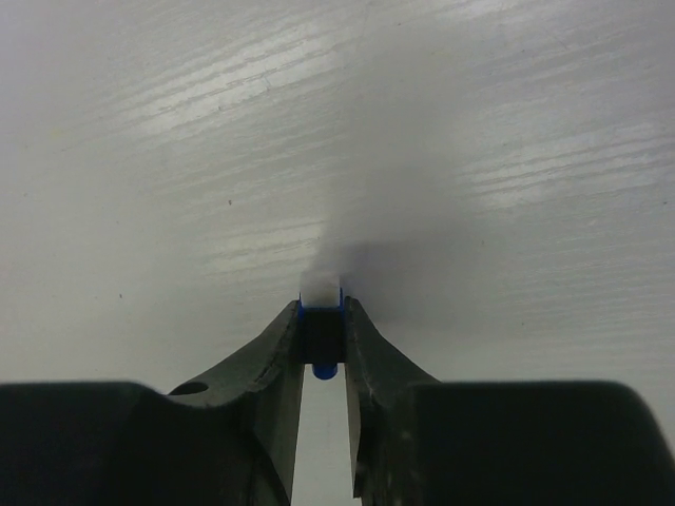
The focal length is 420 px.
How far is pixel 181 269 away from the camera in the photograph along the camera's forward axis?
0.157 meters

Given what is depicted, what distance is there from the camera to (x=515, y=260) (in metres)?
0.132

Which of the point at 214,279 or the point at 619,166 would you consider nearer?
the point at 619,166

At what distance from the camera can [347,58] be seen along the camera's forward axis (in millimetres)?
116

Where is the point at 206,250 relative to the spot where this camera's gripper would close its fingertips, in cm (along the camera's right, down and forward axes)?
(-4.3, -2.1, 0.2)

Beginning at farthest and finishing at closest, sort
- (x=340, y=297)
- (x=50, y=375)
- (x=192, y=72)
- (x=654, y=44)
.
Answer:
(x=50, y=375) → (x=340, y=297) → (x=192, y=72) → (x=654, y=44)

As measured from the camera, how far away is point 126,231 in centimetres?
15.4

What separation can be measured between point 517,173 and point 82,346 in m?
0.190

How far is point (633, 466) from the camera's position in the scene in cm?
3.0

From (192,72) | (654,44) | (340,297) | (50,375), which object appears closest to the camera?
(654,44)

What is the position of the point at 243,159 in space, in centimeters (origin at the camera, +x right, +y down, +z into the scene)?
(-3.1, -3.1, 13.4)

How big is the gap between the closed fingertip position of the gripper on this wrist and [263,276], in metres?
0.025

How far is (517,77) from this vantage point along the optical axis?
0.110m

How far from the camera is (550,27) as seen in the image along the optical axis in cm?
10.4

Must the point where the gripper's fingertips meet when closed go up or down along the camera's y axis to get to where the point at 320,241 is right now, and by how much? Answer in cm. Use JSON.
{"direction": "up", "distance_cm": 2.4}

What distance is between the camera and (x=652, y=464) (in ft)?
0.100

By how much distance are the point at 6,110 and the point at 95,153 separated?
3.4cm

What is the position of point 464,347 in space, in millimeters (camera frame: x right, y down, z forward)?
(45, 33, 149)

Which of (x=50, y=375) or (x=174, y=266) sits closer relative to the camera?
(x=174, y=266)

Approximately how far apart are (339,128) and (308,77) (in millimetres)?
17

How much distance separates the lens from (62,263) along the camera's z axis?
16.6 centimetres

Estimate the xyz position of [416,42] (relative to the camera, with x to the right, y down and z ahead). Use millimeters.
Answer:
(21, -57, 111)

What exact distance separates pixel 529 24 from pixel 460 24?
17 mm

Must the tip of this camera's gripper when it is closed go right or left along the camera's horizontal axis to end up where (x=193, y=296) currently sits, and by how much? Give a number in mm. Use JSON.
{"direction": "left", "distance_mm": 51}

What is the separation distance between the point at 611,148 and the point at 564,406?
107 millimetres

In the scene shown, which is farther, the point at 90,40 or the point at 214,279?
the point at 214,279

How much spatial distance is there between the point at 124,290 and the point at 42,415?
0.486ft
